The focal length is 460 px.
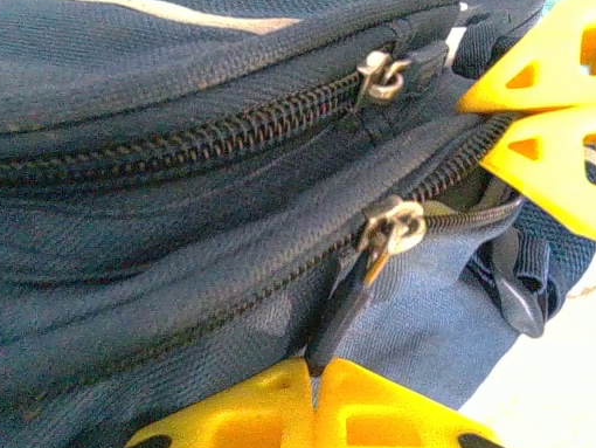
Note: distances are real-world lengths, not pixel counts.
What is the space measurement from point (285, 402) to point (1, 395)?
0.138 feet

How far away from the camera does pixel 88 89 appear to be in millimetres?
65

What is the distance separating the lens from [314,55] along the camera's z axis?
0.079 metres

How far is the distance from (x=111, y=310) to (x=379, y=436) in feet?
0.151

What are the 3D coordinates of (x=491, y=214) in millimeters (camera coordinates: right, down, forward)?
(41, -2, 97)

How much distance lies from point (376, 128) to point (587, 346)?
0.859 feet

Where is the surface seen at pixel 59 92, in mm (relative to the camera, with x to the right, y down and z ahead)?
(-34, -19, 64)

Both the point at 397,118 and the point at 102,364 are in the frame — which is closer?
the point at 102,364

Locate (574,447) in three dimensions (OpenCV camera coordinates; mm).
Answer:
(146, 118, 242)

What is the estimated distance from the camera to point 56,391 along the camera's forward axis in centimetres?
6.8

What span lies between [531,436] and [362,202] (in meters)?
0.228

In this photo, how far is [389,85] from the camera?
0.275 ft

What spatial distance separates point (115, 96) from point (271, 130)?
0.082 feet

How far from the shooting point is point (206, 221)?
80mm

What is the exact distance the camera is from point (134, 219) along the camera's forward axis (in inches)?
2.97

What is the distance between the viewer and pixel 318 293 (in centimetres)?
8.6

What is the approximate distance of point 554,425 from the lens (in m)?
0.246

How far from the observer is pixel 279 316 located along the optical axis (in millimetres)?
83
